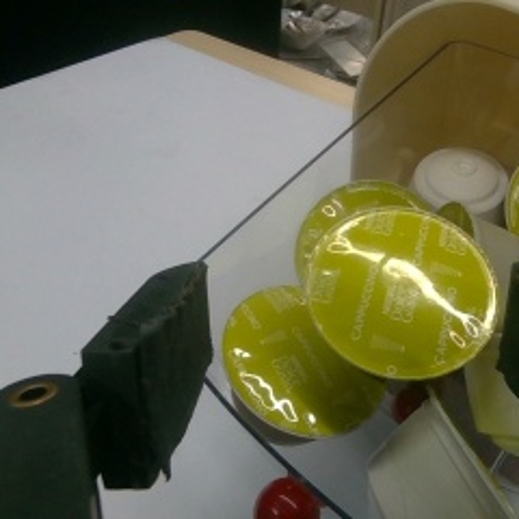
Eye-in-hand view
- To grasp the yellow coffee capsule at column 401, row 280, what opening width is needed? I need it in m.
- Something like 0.049 metres.
